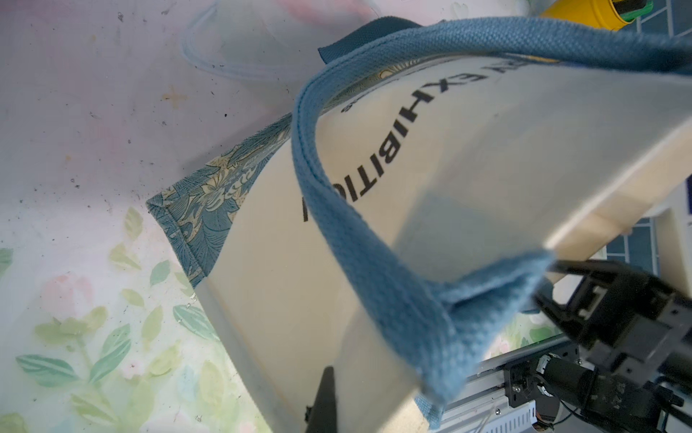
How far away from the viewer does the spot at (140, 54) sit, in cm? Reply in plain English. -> That's 25.5 centimeters.
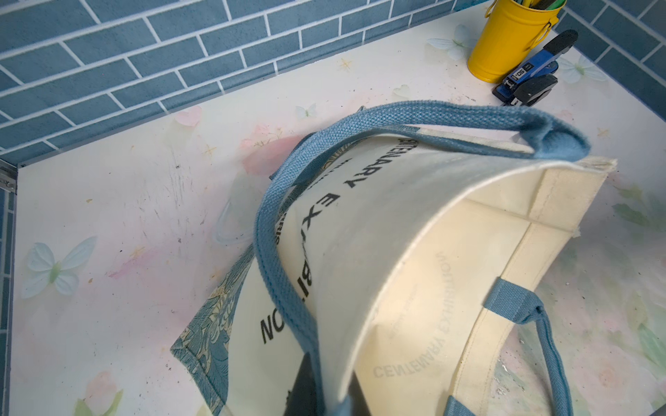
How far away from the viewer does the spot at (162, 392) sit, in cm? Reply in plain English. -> That's 29.8 centimeters.
